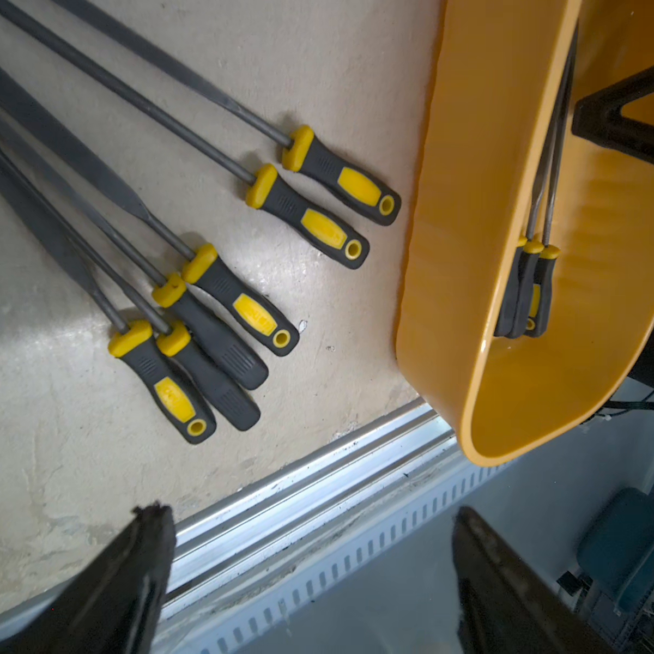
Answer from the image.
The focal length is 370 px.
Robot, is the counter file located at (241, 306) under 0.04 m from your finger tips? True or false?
false
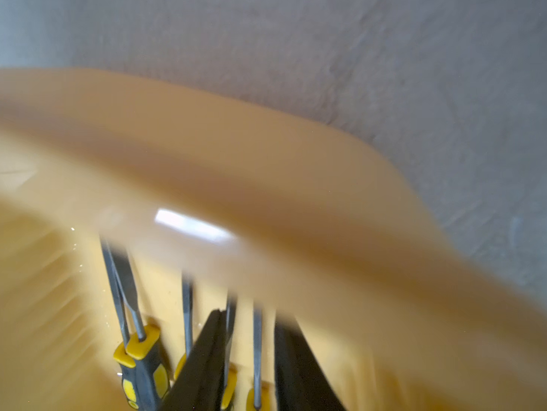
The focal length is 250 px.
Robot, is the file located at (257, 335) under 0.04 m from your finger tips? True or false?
true
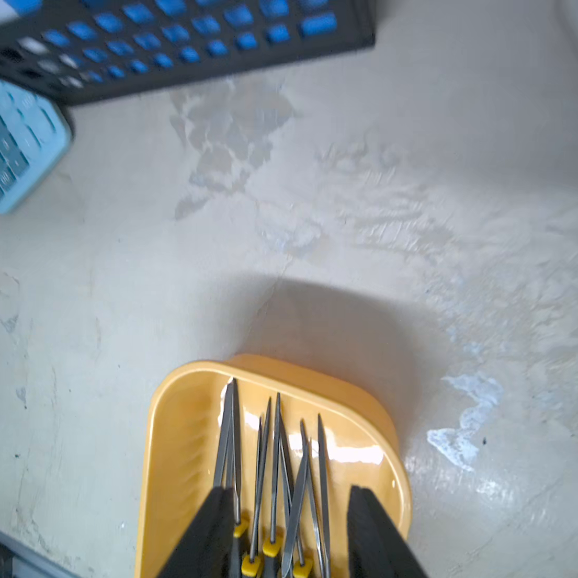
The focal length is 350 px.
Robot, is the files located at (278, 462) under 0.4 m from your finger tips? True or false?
true
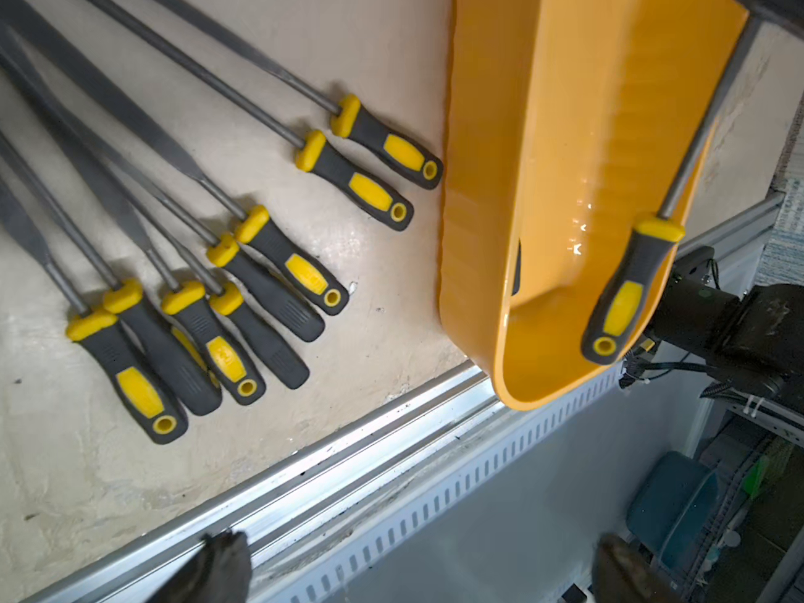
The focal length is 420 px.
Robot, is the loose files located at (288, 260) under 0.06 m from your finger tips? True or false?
false
